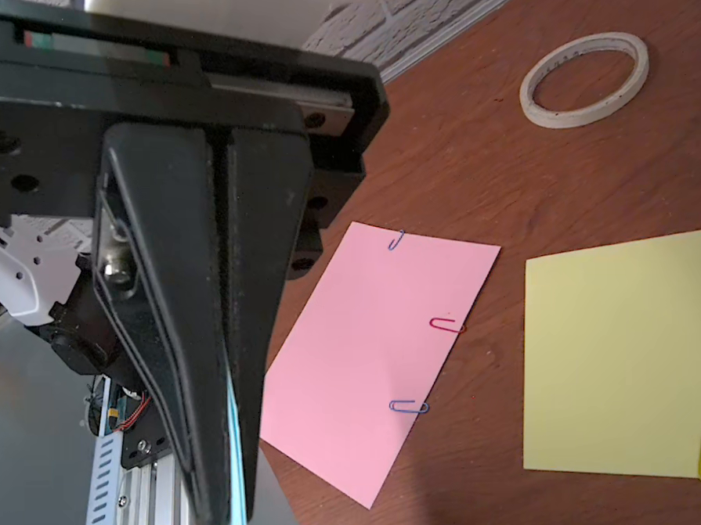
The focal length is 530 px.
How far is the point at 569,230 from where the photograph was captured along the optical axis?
1.346 ft

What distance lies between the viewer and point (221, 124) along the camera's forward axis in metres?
0.125

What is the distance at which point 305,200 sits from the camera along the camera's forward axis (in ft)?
0.439

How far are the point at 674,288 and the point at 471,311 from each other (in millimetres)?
121

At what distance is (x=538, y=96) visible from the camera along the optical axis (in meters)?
0.501

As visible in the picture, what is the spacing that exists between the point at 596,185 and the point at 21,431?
662 mm

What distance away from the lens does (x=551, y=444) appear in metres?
0.328

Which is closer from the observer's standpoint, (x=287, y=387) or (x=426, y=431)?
(x=426, y=431)

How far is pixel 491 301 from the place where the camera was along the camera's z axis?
0.405m

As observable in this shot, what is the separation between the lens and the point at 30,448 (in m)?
0.565

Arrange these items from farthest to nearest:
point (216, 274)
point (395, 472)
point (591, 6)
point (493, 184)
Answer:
point (591, 6)
point (493, 184)
point (395, 472)
point (216, 274)

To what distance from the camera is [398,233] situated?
48.6cm

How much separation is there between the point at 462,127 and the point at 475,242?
132mm

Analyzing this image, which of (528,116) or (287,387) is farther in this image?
(528,116)

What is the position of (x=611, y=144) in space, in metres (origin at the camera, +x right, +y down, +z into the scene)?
(0.190, -0.079, 0.438)

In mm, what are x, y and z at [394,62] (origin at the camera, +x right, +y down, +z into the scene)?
(48, -230, 708)

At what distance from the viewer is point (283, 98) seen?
5.34 inches

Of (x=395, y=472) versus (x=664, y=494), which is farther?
(x=395, y=472)

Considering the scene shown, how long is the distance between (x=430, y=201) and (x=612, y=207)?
14.2cm

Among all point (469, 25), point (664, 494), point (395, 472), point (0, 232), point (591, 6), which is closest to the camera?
point (664, 494)

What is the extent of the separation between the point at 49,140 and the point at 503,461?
30.7cm

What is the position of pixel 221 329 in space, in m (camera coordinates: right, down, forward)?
(-0.029, 0.014, 0.114)

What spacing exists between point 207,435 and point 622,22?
0.519 metres
